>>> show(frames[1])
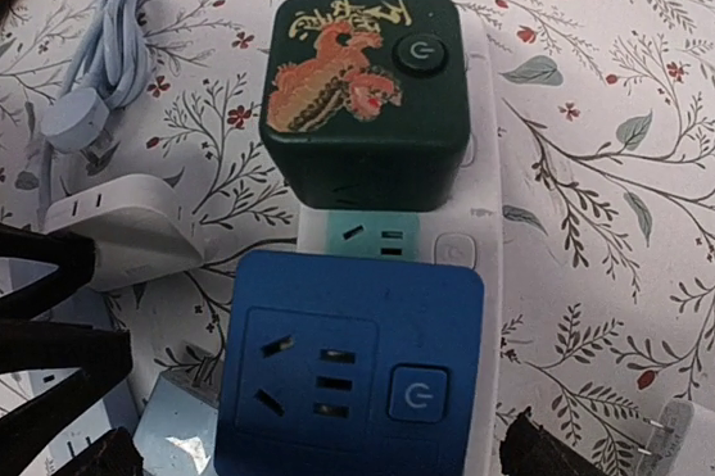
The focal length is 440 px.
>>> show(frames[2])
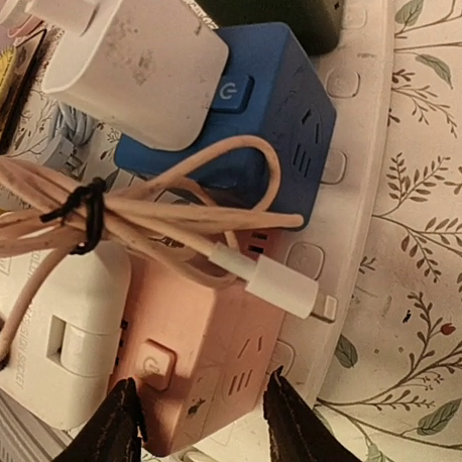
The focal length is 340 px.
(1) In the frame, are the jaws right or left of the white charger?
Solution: right
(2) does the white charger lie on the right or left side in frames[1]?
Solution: right
